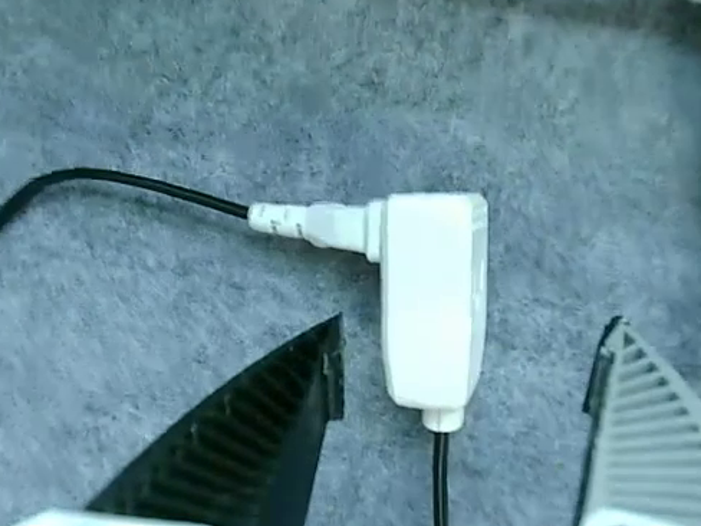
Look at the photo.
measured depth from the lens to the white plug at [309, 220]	15 centimeters
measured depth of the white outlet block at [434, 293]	14 centimeters
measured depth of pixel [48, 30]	19 centimeters
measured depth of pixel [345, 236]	15 centimeters
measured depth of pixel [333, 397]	12 centimeters
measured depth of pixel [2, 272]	20 centimeters
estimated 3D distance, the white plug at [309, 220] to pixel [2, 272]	11 centimeters
